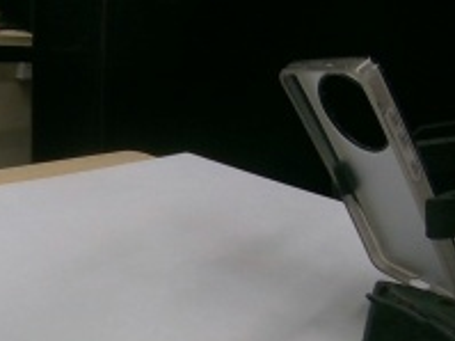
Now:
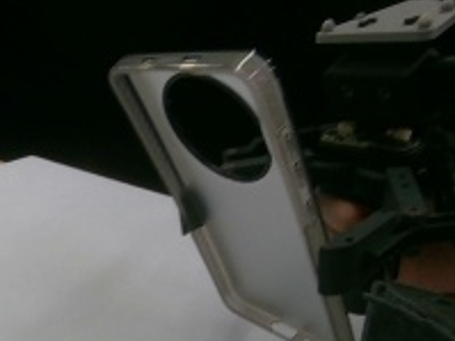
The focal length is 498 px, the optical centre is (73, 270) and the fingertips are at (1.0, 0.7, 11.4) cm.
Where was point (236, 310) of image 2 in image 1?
[381, 268]
